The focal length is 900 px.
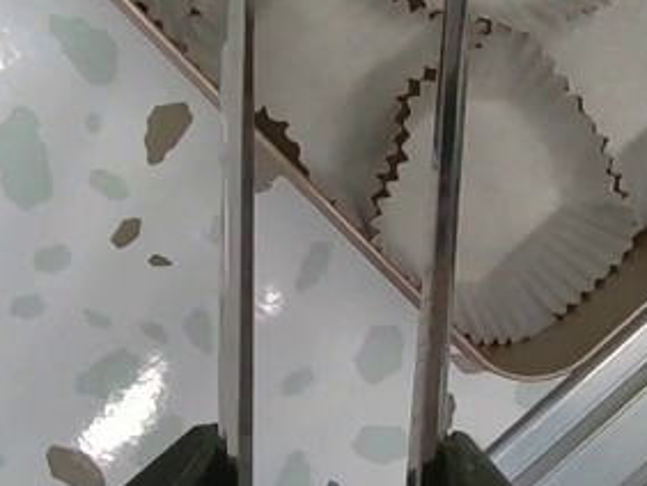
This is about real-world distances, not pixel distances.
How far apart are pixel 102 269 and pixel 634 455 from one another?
181mm

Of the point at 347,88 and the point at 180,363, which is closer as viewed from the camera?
the point at 347,88

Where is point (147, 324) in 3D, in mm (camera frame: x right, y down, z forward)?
(-52, 24, 269)

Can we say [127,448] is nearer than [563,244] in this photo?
No

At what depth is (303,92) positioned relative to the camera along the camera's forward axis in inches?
9.28

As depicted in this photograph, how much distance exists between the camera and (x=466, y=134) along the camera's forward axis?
0.257m

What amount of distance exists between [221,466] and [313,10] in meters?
0.136

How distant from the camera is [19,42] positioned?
24.8cm

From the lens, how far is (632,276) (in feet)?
0.772

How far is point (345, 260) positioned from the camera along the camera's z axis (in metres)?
0.269

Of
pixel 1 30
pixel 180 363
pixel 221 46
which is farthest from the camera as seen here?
pixel 180 363

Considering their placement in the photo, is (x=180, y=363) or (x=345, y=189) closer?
(x=345, y=189)

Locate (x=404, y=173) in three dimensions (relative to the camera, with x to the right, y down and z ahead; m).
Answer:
(0.021, -0.018, 0.231)

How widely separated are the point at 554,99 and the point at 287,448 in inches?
5.27

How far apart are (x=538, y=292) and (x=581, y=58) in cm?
6.6

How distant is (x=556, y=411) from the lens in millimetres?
284

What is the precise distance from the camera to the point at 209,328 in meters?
0.271

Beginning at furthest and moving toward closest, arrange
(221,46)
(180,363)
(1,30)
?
(180,363) > (1,30) > (221,46)

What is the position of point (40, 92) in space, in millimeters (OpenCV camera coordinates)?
(-77, -41, 251)

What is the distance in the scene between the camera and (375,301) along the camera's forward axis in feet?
0.893

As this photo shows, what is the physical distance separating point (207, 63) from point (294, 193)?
54 mm

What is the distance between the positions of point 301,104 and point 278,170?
0.099 feet

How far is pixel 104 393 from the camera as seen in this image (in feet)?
0.896
